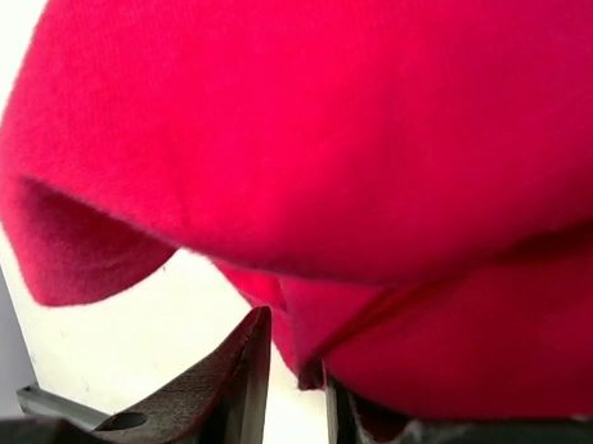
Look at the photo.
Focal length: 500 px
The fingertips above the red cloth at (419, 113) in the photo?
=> no
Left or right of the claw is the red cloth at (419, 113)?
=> right
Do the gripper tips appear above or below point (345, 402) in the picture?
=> above
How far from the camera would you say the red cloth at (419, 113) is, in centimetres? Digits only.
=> 6.7
